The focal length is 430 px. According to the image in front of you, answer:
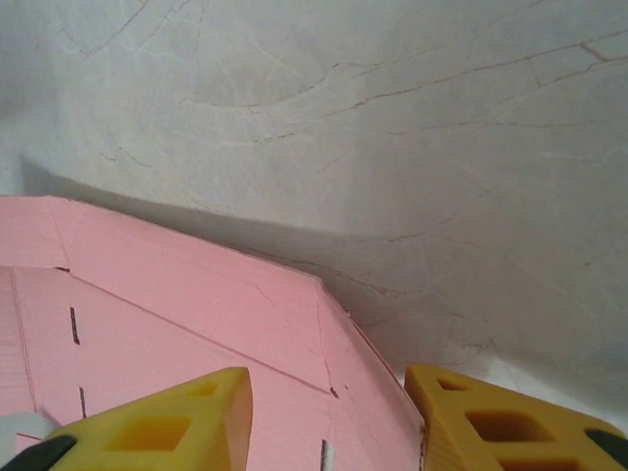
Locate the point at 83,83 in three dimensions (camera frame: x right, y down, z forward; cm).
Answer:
(-9.1, -6.0, 16.7)

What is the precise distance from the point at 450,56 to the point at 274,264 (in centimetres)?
7.4

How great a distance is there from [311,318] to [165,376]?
0.289 ft

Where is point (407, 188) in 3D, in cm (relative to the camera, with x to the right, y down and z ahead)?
(2.3, -1.1, 10.2)

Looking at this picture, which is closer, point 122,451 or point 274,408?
point 122,451

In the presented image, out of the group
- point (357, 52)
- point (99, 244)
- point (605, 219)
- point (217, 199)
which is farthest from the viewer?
point (99, 244)

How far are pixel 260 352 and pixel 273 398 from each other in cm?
1.7

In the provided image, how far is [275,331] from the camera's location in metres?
0.134

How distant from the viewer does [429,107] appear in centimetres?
9.5

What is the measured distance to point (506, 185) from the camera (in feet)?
0.295

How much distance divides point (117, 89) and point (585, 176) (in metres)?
0.151

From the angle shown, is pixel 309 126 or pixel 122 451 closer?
pixel 122 451

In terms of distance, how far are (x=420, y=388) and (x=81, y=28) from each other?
0.172m

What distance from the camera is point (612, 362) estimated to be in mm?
86

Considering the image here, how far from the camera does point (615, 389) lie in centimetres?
8.7

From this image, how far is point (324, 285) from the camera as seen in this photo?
122 mm

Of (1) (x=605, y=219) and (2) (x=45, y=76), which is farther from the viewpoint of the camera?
(2) (x=45, y=76)

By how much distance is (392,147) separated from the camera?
0.102 metres

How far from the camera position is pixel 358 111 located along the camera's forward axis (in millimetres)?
105

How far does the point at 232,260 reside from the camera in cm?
13.8

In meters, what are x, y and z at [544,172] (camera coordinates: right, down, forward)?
(0.047, -0.013, 0.085)

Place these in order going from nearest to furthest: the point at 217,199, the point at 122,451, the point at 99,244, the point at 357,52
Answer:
the point at 122,451 < the point at 357,52 < the point at 217,199 < the point at 99,244

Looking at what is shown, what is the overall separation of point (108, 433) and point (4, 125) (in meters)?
0.207
